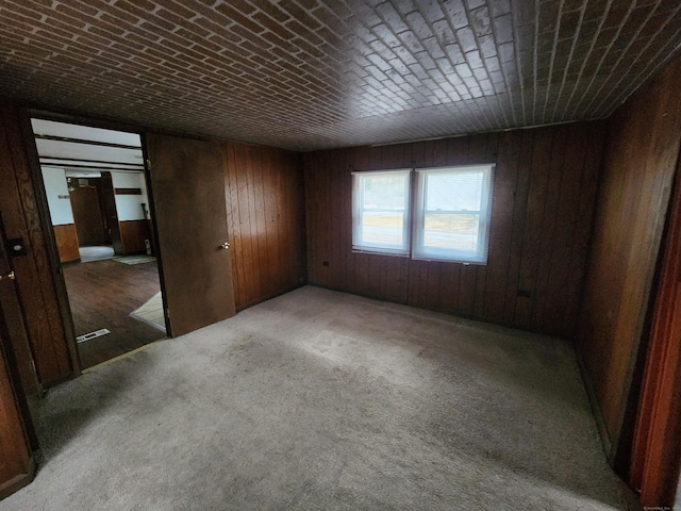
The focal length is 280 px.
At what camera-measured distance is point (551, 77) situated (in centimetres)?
179

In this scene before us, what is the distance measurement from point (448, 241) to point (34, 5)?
3.77 metres

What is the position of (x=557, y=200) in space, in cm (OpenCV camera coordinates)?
(232, -59, 302)

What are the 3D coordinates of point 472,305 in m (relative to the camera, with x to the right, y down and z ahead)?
(1.71, 0.64, 3.64)

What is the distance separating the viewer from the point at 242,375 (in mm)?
2533

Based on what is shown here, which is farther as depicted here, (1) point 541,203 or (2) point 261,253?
(2) point 261,253

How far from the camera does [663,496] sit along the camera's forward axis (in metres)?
1.31

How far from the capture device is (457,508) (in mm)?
1411

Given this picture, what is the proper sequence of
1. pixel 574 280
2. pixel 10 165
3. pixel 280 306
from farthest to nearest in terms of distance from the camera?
pixel 280 306
pixel 574 280
pixel 10 165

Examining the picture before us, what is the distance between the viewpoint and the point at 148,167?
2918 millimetres

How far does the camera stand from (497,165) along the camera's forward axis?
328 cm

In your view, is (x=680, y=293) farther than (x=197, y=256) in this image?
No

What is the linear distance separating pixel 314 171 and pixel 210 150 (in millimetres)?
1733

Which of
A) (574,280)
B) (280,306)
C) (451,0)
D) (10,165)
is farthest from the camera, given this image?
(280,306)

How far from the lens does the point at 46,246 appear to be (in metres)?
2.31

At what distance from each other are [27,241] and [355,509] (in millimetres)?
3002

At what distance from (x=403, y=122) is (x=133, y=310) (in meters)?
4.37

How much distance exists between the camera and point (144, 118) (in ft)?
8.62

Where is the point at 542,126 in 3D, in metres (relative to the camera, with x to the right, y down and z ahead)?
(2.15, -1.38, 3.00)

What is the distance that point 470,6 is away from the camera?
1.13 metres

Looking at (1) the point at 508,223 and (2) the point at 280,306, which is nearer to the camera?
(1) the point at 508,223

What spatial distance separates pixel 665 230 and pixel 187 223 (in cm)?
385

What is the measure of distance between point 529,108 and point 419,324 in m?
2.49
